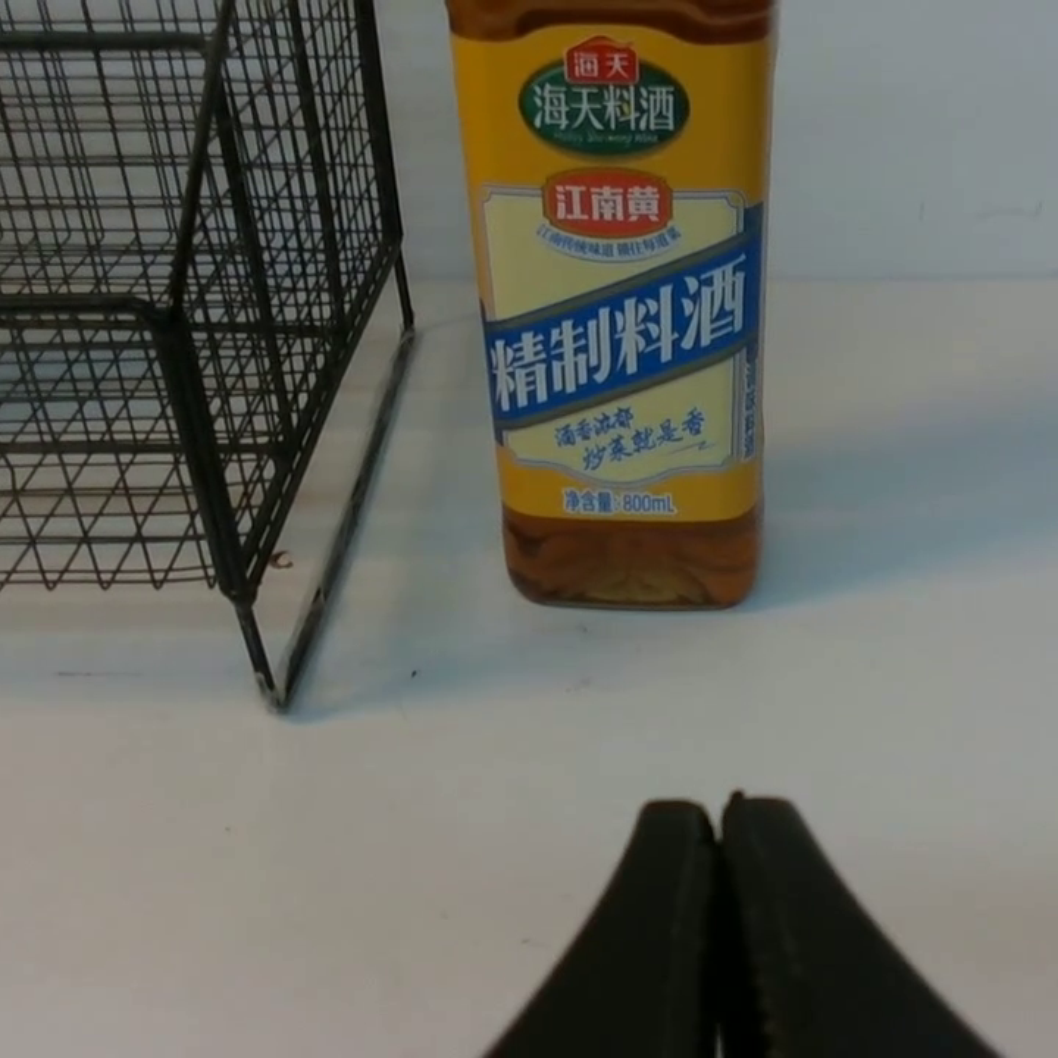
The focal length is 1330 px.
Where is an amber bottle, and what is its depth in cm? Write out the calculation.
Pixel: (625, 293)
Opposite edges: (481, 304), (761, 304)
Apparent size = 761 − 481 = 280 px
Real size ≈ 7.1 cm
Depth = focal length × real size ÷ apparent size = 1330 × 7.1 ÷ 280 = 33.7 cm
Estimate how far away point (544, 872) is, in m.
0.31
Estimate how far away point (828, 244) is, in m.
0.57
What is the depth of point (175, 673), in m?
0.37
